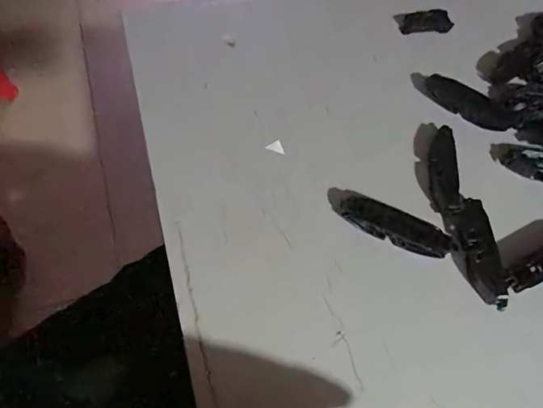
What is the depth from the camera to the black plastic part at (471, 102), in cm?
38.1
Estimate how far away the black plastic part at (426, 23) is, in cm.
44.7
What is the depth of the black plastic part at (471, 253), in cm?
32.2
